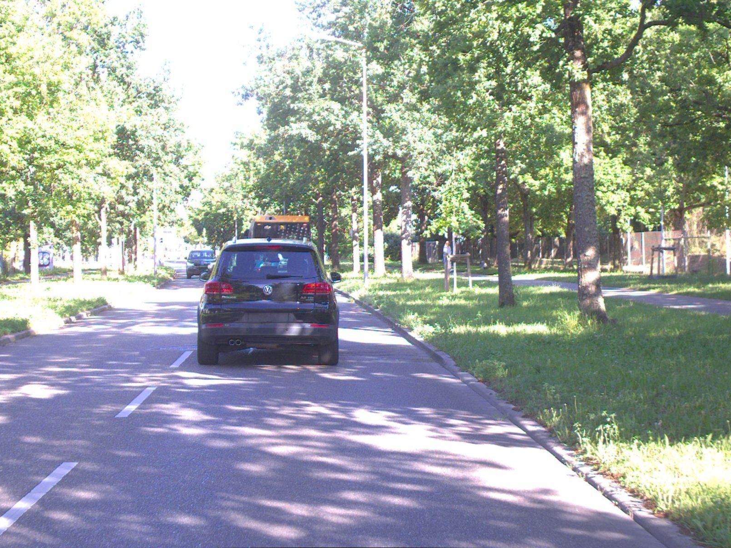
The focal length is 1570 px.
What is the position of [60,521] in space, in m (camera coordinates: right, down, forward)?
(-1.69, 1.37, 8.69)

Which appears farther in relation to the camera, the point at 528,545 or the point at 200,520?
the point at 200,520

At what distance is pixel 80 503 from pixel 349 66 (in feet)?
160

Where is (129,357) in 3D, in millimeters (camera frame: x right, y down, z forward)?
(-3310, 1163, 21918)

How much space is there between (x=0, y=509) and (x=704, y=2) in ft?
56.5

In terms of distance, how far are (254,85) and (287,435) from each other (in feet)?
179

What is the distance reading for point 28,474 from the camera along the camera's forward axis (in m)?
10.6

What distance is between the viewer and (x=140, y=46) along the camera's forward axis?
210 ft

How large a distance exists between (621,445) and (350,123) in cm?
4419

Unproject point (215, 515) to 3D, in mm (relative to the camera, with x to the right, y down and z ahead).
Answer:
(-860, 1371, 8947)

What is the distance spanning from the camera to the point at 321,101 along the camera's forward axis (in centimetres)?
5469

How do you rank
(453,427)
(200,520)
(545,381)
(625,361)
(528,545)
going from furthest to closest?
1. (625,361)
2. (545,381)
3. (453,427)
4. (200,520)
5. (528,545)

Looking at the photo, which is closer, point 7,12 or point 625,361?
point 625,361

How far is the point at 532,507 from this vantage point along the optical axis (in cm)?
936

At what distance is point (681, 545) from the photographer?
26.4ft

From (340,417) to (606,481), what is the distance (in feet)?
14.1

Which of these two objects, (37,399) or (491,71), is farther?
(491,71)

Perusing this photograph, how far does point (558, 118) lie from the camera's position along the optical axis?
103 feet

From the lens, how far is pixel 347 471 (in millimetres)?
10687

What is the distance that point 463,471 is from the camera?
10712mm

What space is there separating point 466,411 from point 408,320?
53.8ft

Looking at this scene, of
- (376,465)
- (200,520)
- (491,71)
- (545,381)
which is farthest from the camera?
(491,71)

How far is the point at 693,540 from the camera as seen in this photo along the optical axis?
809 cm
